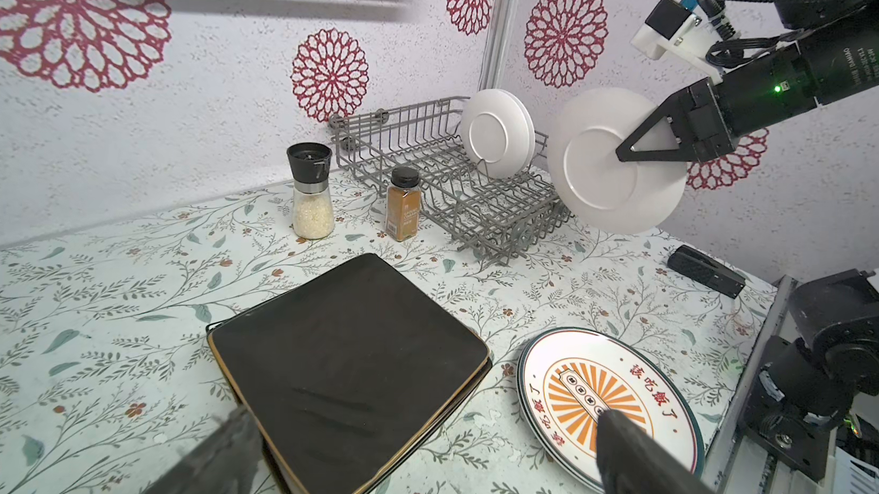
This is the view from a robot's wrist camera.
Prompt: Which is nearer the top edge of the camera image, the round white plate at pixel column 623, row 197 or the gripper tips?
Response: the round white plate at pixel column 623, row 197

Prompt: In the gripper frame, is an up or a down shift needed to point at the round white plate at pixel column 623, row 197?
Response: down

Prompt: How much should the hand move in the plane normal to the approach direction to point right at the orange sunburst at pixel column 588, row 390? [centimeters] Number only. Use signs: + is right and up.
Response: 17.5, -23.9

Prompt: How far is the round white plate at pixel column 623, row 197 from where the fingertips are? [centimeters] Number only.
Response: 41.7

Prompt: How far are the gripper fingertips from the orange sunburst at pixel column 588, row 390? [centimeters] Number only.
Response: 36.4

